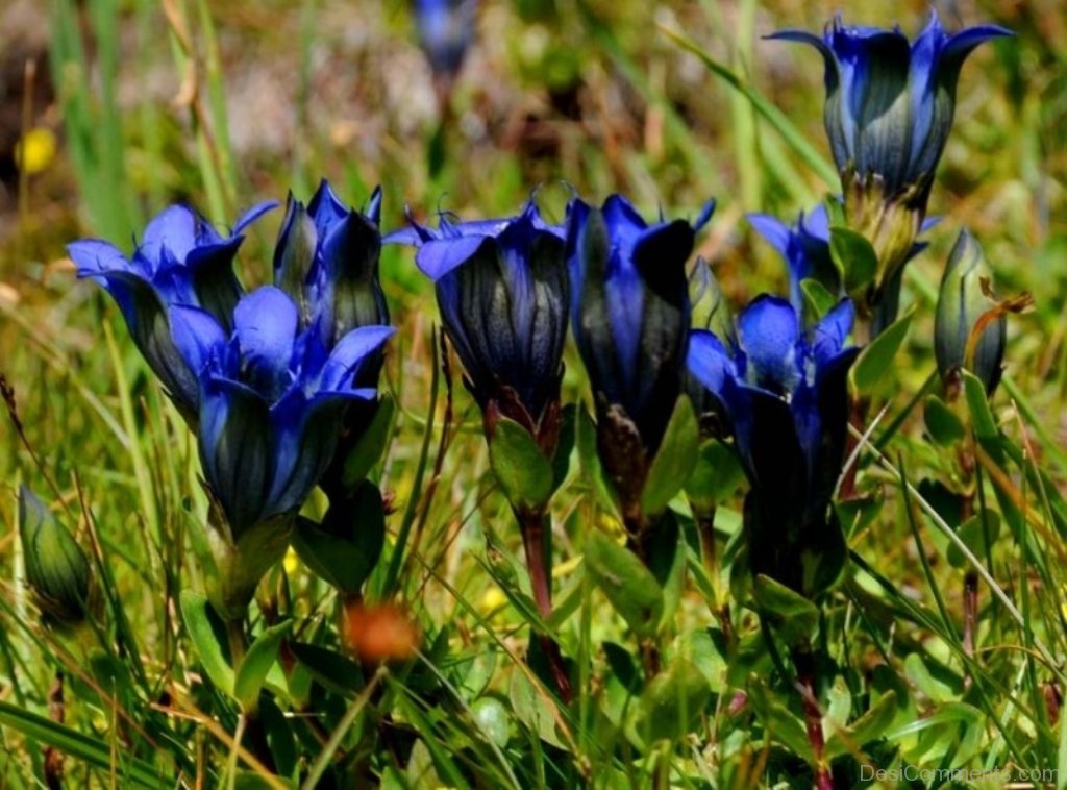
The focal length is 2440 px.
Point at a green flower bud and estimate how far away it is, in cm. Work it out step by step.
Location: (968, 318)
Endpoints: (962, 230), (989, 393)
Size in pixels = √((989 − 962)² + (393 − 230)²) = 165 px
Real size ≈ 2.4 cm
Distance from the camera = focal length × real size / size in pixels = 2440 × 2.4 / 165 = 35.5 cm
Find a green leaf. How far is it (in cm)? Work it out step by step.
Location: (764, 112)
Endpoints: (666, 30), (837, 177)
Size in pixels = √((837 − 666)² + (177 − 30)²) = 225 px
Real size ≈ 3.9 cm
Distance from the camera = focal length × real size / size in pixels = 2440 × 3.9 / 225 = 42.3 cm
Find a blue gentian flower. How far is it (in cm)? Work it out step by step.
Location: (890, 123)
Endpoints: (877, 300), (896, 29)
Size in pixels = √((896 − 877)² + (300 − 29)²) = 272 px
Real size ≈ 3.9 cm
Distance from the camera = focal length × real size / size in pixels = 2440 × 3.9 / 272 = 35.0 cm
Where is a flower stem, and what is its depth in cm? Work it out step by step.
Location: (543, 589)
Endpoints: (530, 513), (565, 702)
Size in pixels = √((565 − 530)² + (702 − 513)²) = 192 px
Real size ≈ 2.5 cm
Distance from the camera = focal length × real size / size in pixels = 2440 × 2.5 / 192 = 31.8 cm
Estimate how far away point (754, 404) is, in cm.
29.6
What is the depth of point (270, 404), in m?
0.301
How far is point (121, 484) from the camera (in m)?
0.427
